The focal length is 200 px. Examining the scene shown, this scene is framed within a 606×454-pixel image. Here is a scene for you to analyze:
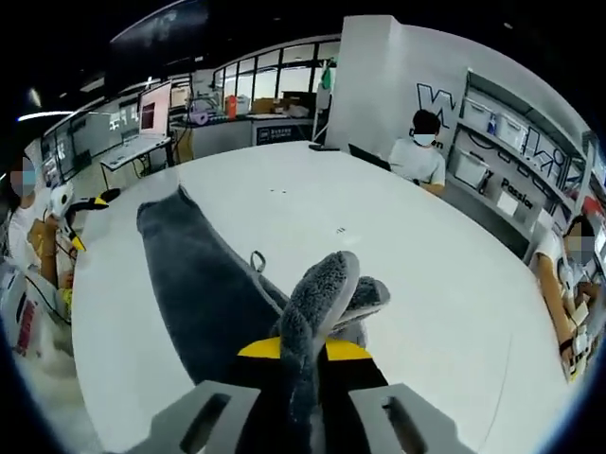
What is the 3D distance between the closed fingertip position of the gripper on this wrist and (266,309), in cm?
13.5

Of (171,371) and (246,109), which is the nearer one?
(171,371)

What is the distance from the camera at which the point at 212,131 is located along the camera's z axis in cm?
164.5

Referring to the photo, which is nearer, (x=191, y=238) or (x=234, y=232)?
(x=191, y=238)

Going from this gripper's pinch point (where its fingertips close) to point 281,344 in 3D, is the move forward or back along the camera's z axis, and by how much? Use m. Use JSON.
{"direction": "back", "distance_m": 0.039}

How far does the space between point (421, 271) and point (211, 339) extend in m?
0.385

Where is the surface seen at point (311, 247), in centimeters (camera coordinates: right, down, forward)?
(1.2, 0.9, 37.1)

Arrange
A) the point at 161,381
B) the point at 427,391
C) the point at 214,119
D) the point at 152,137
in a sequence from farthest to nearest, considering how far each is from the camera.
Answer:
the point at 214,119, the point at 152,137, the point at 427,391, the point at 161,381

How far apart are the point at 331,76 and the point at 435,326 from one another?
2693 millimetres

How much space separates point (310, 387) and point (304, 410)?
0.044 ft

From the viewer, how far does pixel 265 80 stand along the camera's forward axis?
3475mm

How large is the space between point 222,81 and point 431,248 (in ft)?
20.636

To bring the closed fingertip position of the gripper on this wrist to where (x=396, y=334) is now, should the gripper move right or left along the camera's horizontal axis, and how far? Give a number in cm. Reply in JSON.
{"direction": "right", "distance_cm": 12.3}

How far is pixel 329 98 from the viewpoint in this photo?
1979mm

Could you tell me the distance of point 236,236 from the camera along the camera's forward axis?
1.211 feet

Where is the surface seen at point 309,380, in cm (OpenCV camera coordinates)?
(0.2, 6.4, 7.6)

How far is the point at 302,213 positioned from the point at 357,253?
16.0cm

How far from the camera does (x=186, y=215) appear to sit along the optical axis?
360 millimetres

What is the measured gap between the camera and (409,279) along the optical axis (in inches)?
13.04

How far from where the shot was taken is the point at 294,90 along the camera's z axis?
10.362 feet

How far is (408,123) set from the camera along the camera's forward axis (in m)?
1.853

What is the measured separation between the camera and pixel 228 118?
6.025 ft

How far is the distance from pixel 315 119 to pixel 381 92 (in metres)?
0.973

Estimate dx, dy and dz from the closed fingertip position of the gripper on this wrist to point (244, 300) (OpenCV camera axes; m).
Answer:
(-0.091, 0.022, 0.121)

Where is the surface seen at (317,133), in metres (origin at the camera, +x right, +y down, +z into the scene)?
(0.178, -1.485, 2.421)

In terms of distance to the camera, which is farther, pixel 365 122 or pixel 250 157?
pixel 365 122

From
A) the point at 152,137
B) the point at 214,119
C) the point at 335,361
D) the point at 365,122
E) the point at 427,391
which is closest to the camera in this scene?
the point at 335,361
